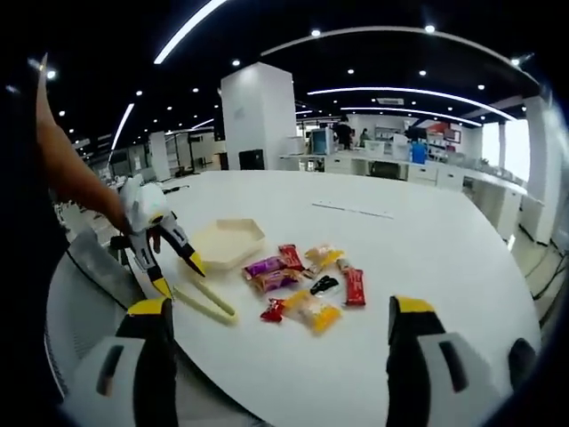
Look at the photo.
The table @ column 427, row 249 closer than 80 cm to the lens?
Yes.
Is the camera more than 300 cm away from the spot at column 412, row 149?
No.
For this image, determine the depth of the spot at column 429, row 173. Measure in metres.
Around 1.692 m.
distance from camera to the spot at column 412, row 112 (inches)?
Around 186.5 in.
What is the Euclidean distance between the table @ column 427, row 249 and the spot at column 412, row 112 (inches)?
Around 292.4 in.
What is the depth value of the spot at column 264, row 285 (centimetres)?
Around 28.3 cm.
